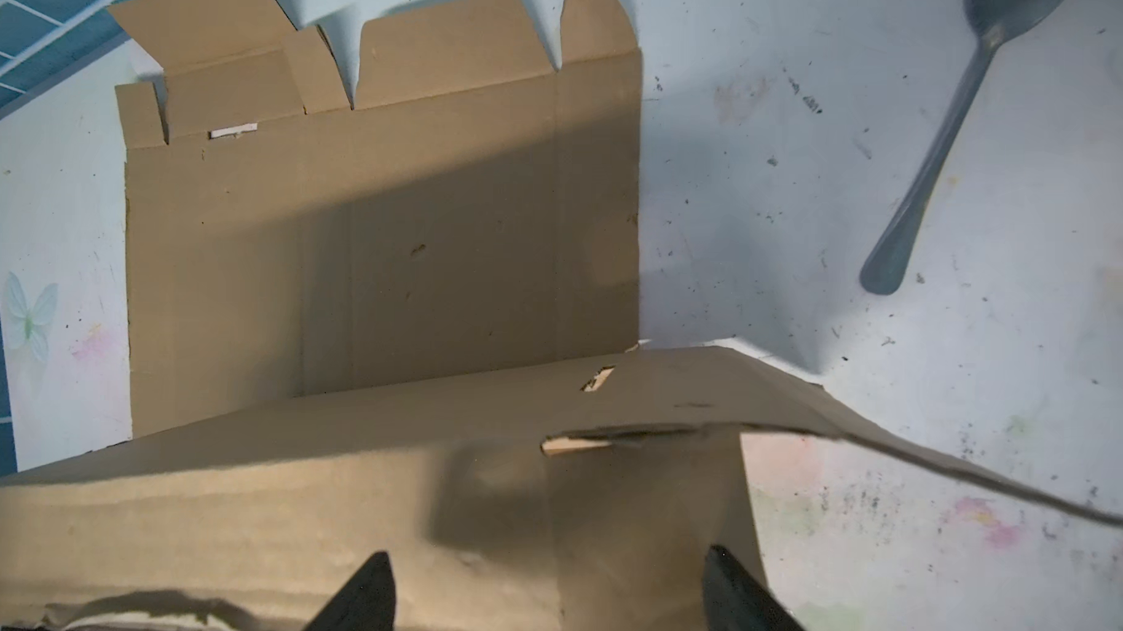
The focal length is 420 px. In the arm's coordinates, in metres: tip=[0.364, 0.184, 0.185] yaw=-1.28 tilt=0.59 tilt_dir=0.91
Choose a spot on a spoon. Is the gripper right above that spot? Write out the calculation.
Spoon: at (950, 134)
Spot straight below the gripper: (544, 564)
Error right in the image ≈ 0.149 m
Error up in the image ≈ 0.143 m
Image right, in the arm's axes = (cos(yaw), sin(yaw)) = (cos(-1.28), sin(-1.28)) = (0.287, -0.958)
Image up, in the arm's axes = (-sin(yaw), cos(yaw)) = (0.958, 0.287)
Move = error right * image right + error up * image up = 0.149 * (0.287, -0.958) + 0.143 * (0.958, 0.287) = (0.180, -0.102) m
Goal = tip + move = (0.364, 0.184) + (0.180, -0.102) = (0.544, 0.082) m
Length of the move = sqrt(0.180^2 + (-0.102)^2) = 0.207 m
Lined up (within 0.02 m)? 0.207 >= 0.02, so no
